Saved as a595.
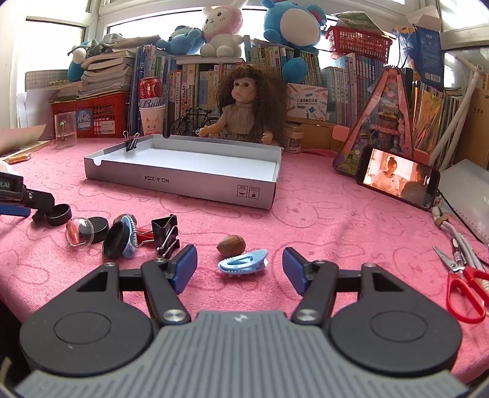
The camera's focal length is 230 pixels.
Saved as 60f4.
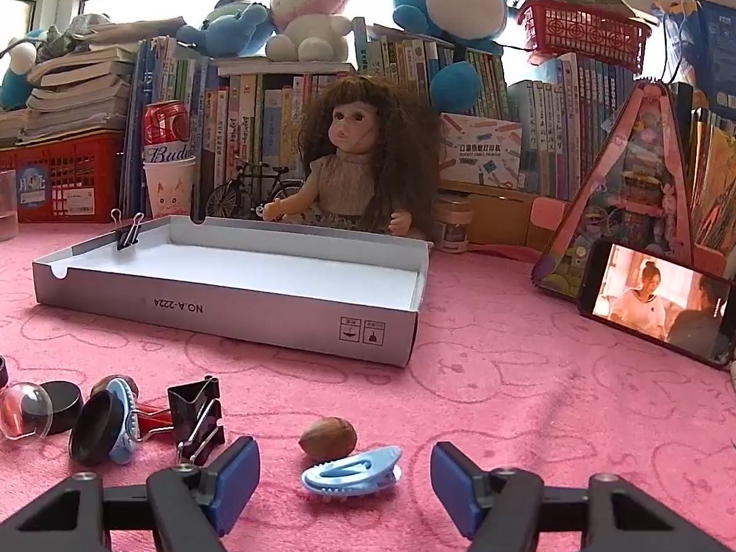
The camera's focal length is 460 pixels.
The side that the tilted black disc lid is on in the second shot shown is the left.
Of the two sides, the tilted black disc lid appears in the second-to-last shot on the left.
